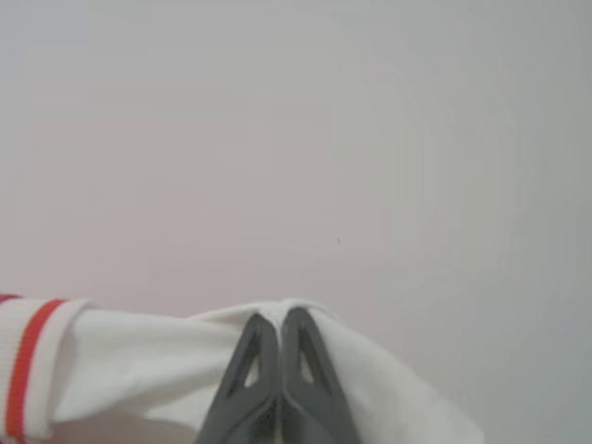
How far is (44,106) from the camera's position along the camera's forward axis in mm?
321

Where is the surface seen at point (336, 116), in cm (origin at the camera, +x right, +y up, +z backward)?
(2.7, 6.8, -31.6)

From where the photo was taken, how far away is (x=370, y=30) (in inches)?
12.44

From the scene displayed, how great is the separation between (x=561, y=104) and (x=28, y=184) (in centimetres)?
36.1

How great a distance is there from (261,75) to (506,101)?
0.523ft

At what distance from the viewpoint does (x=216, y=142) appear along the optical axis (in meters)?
0.317

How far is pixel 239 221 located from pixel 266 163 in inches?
1.68

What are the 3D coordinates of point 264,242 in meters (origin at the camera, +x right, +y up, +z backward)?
(-0.021, -0.015, -0.315)

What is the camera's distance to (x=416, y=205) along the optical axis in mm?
311

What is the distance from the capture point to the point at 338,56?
317 millimetres

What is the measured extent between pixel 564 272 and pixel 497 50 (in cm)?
14.8

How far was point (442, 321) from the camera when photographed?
1.018ft

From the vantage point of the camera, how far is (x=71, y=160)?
0.323 m

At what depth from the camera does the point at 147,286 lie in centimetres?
31.8

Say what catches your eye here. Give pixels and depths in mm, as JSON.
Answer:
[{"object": "pale wall", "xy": [233, 90], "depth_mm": 319}]
